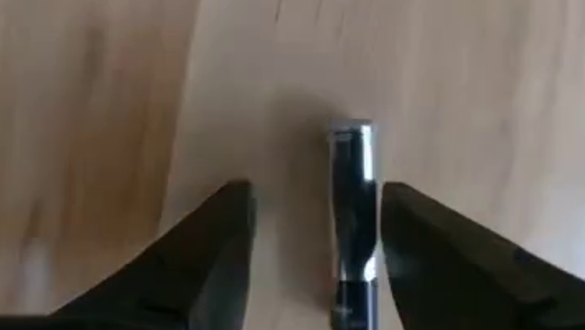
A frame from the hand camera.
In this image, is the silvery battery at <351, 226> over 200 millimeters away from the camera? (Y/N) N
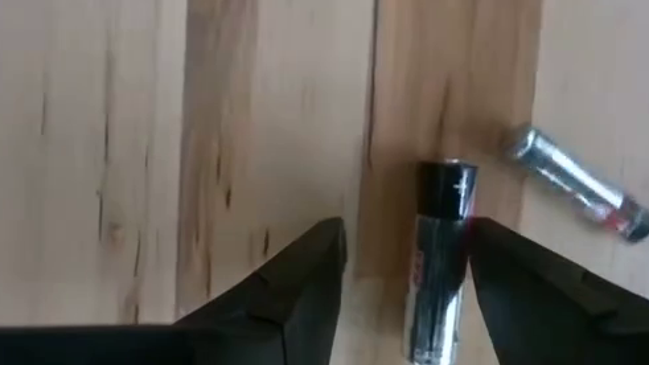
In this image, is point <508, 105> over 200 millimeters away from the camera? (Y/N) N
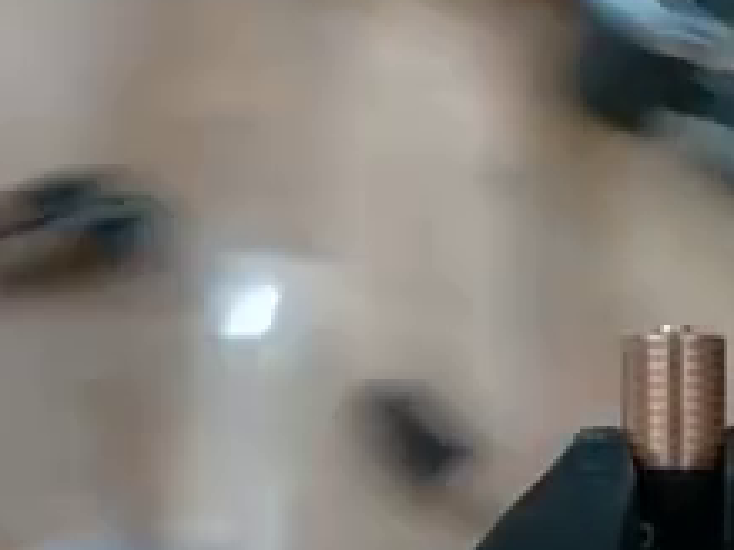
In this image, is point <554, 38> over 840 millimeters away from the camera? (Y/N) N
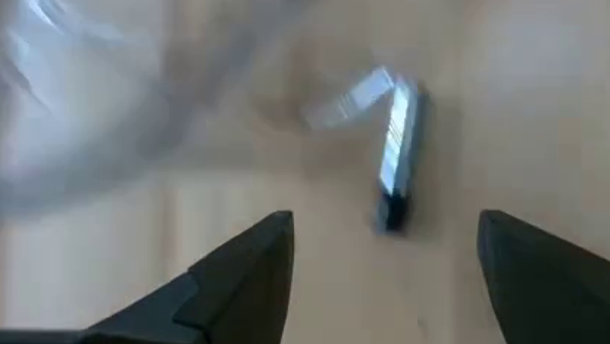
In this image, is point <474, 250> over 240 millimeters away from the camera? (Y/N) N
